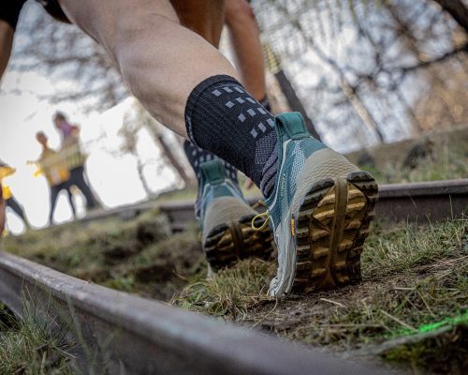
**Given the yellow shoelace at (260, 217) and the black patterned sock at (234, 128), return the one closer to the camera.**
The black patterned sock.

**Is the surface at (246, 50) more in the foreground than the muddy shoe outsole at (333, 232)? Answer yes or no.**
No.

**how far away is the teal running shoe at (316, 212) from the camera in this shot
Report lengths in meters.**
0.871 meters.

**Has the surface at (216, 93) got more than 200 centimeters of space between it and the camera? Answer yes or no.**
No.

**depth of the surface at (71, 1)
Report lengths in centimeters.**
104.2 centimeters.

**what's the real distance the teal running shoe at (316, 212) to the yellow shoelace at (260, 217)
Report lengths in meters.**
0.279 meters.

